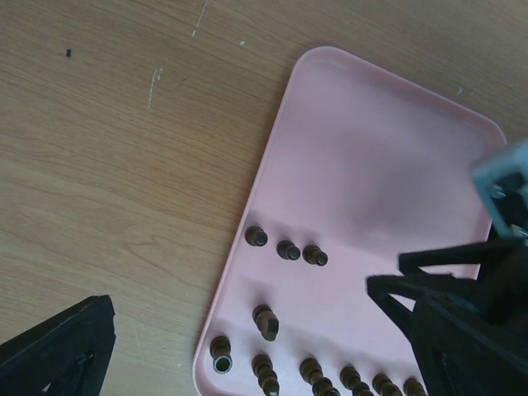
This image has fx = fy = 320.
How much does the wrist need to advance for the fingertips to be even with the pink tray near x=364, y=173? Answer: Approx. 7.7 inches.
Which way must you shift to be aligned with the dark pawn near x=286, y=249: left or right? Answer: Right.
For this frame, decide whether the end effector is aligned with the pink tray to within 1.7 inches. Answer: Nope.
